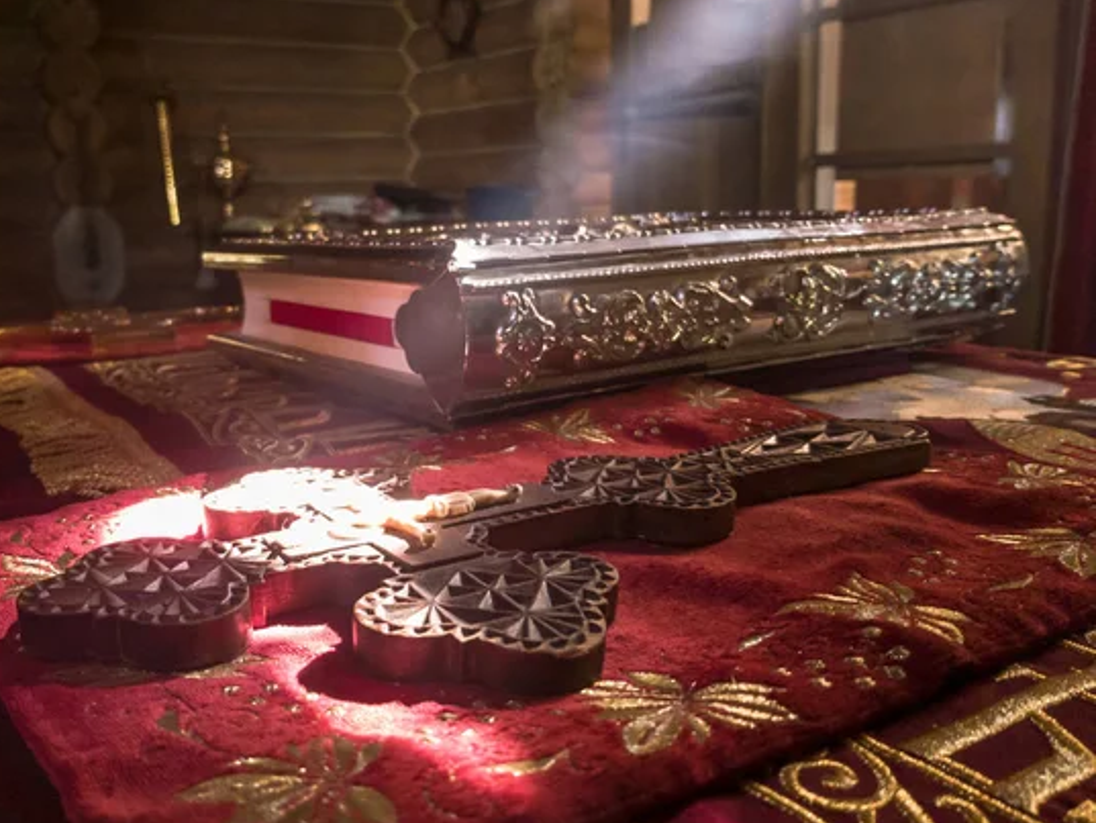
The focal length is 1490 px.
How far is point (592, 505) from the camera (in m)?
0.469
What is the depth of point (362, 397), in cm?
63.7
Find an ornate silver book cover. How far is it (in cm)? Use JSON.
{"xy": [609, 297], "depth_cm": 59.6}
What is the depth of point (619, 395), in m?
0.611
